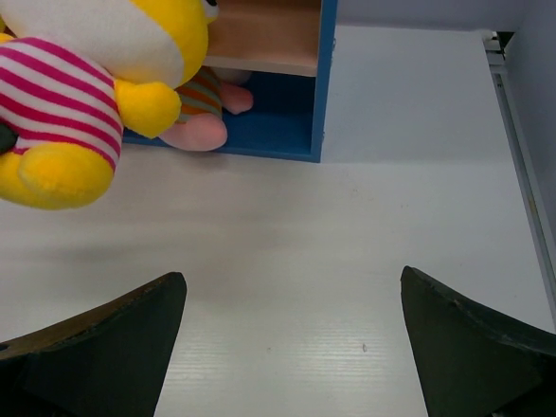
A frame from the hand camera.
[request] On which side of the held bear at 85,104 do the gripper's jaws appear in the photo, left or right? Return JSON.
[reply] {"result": "right"}
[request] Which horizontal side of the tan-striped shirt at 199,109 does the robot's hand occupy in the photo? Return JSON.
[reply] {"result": "right"}
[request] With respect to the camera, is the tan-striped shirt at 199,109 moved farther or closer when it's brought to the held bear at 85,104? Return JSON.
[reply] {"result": "closer"}
